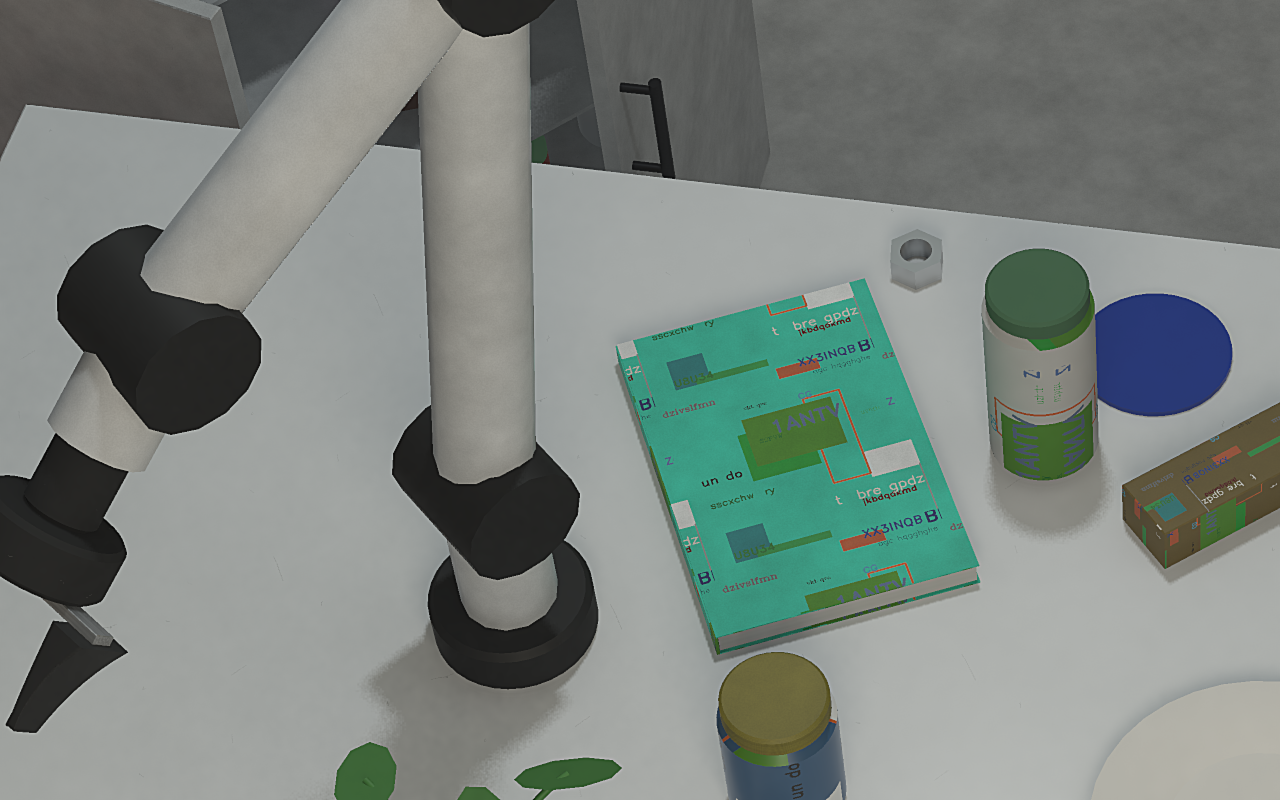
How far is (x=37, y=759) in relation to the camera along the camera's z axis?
7.735ft

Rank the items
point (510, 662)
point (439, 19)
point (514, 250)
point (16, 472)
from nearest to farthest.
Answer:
point (439, 19) → point (514, 250) → point (510, 662) → point (16, 472)

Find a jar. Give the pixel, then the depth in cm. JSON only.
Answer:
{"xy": [780, 731], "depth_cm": 219.0}

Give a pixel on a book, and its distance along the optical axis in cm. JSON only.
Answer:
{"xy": [795, 466], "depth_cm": 241.4}

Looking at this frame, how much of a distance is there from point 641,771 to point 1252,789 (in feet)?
1.156

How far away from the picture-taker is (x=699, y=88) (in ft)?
11.513

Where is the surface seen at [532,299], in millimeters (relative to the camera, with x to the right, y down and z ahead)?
(-59, -55, 2167)

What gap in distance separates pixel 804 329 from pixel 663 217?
0.151 meters

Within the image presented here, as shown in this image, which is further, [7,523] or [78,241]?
[78,241]

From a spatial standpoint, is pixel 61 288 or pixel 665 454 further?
pixel 665 454

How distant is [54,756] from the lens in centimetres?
235.8

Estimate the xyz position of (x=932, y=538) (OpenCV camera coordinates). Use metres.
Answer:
(0.175, 0.083, 2.368)

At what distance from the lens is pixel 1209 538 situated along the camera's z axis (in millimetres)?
2357

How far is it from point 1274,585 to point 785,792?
0.337m

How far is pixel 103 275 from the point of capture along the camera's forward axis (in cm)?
204.3

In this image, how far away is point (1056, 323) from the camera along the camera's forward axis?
2.294 meters

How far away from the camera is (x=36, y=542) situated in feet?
6.713

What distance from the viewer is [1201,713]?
7.458ft

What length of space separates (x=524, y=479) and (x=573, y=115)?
4.765 feet
